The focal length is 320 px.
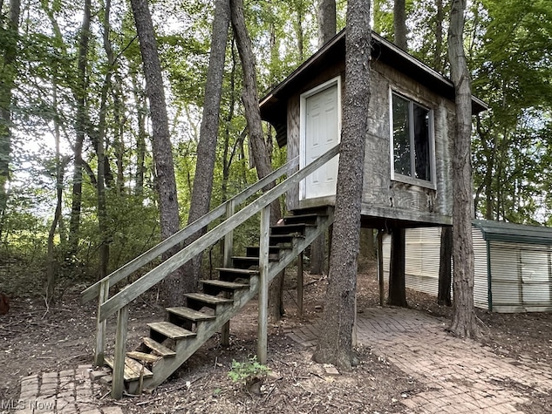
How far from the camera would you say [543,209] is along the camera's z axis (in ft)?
60.6

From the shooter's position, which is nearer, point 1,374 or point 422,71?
point 1,374

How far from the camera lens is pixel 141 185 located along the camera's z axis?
27.6 ft

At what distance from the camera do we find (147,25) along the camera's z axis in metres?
5.26

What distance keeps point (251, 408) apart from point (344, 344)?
4.43 ft

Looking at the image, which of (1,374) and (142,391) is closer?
(142,391)

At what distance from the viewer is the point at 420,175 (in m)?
5.89

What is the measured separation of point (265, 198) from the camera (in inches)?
148

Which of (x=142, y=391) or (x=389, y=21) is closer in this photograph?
(x=142, y=391)

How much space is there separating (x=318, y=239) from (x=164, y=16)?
26.5ft

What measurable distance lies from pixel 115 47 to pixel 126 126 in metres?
2.41

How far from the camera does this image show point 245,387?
117 inches

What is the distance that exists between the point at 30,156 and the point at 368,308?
286 inches

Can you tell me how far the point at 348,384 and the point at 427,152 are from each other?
4.54 m

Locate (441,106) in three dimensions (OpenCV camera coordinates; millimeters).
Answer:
(3304, -1999, 6363)

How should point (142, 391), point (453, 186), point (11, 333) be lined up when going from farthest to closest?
point (453, 186) > point (11, 333) > point (142, 391)

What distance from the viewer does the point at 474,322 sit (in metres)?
5.37

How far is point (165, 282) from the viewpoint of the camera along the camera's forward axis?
16.1 feet

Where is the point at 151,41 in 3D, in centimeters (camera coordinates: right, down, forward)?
(-204, -272, 526)

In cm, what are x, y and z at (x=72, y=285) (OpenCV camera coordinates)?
(-453, 175, 715)

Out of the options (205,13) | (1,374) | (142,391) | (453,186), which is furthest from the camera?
(205,13)

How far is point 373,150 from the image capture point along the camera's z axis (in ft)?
16.5

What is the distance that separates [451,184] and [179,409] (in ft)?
19.6
